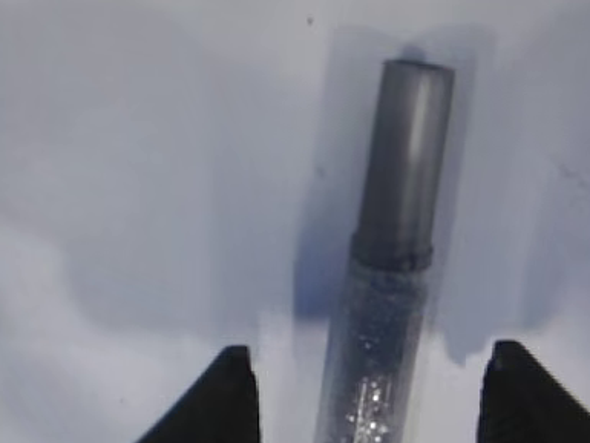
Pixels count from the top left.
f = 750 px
Q: What's the distance from my viewpoint to the pen at (377, 376)? (Unit: centimetres)
A: 12.9
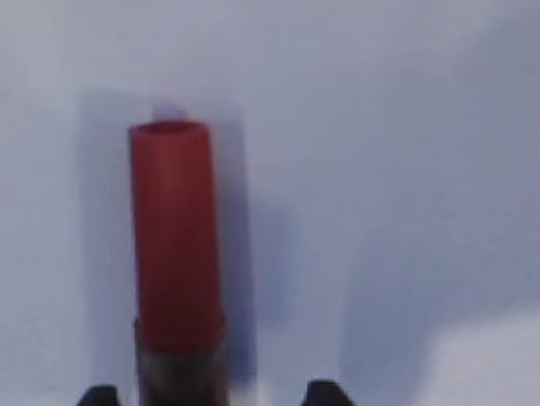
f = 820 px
Q: What's the distance from my viewpoint to the red glue tube at (178, 368)? (Unit: centimetres)
A: 11.7
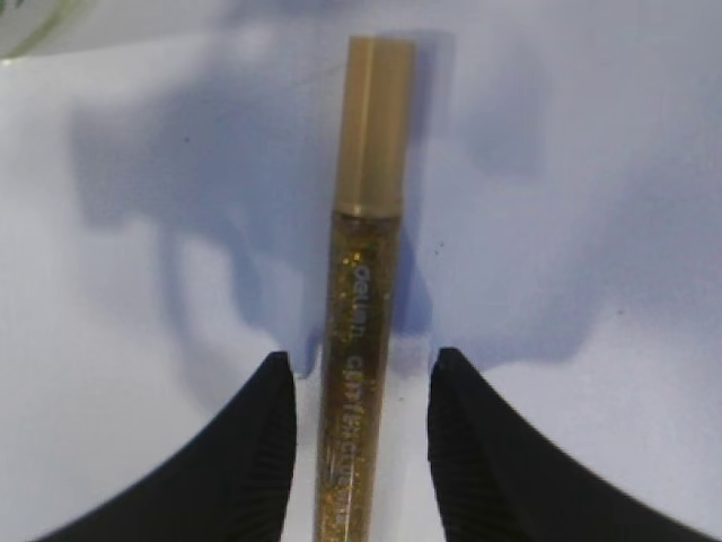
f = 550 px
Q: What's the distance from my viewpoint to point (6, 401)? (Unit: centimetres)
A: 15.6
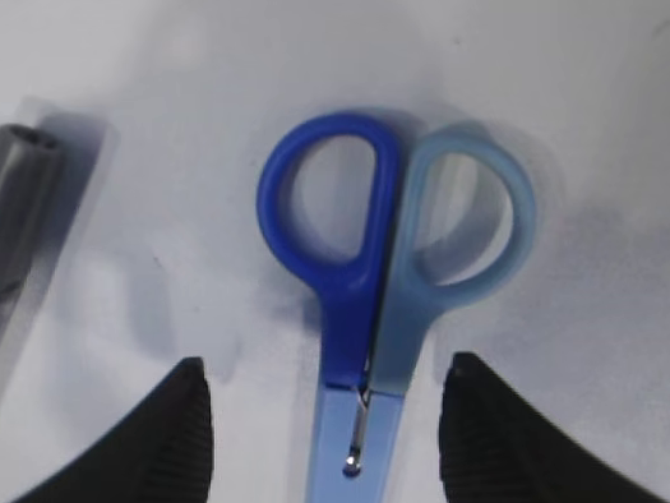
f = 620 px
Q: What's the distance from my viewpoint to point (146, 455)? (Unit: centimetres)
A: 8.3
